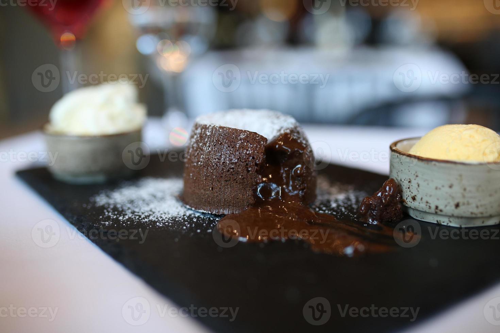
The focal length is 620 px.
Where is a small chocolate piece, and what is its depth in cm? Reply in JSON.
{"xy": [383, 205], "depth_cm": 31.8}
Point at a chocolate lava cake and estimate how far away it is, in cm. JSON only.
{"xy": [247, 161], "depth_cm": 33.3}
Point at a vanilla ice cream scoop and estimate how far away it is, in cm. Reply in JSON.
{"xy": [98, 110], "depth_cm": 41.2}
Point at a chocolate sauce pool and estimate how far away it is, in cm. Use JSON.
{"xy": [296, 214], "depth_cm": 32.4}
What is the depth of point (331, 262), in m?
0.276
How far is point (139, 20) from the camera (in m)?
0.542
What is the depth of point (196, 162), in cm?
35.2
